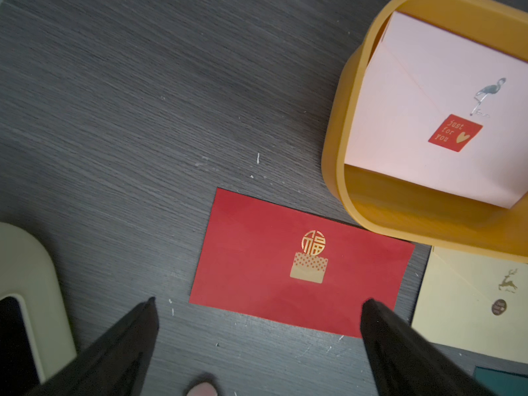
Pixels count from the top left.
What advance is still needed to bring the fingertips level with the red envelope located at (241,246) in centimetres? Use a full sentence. Along the tool axis, the red envelope located at (241,246) sits beyond the tool tip by 11.2 cm.
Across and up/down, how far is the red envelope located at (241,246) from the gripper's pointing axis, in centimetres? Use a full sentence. In the end effector's frame, pointing the fingers straight at the red envelope located at (241,246) calls for a shift of 1.3 cm left and 5.8 cm down.
